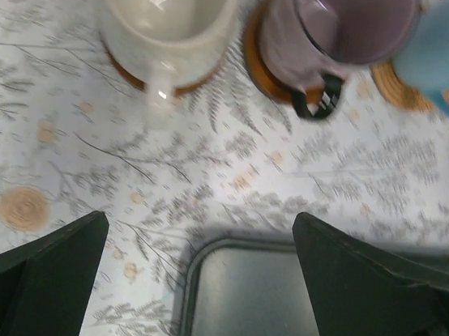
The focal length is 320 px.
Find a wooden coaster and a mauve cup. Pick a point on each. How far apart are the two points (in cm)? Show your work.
Wooden coaster: pixel (267, 82), depth ≈ 27.9 cm
Mauve cup: pixel (324, 29), depth ≈ 27.9 cm
Difference across the image ≈ 7.1 cm
Depth difference = 27.9 - 27.9 = 0.0 cm
Distance = √(difference across the image² + depth difference²) = √(7.1² + 0.0²) = 7.1 cm
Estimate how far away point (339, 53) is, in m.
0.279
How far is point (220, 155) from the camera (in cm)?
29.0
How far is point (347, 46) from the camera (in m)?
0.272
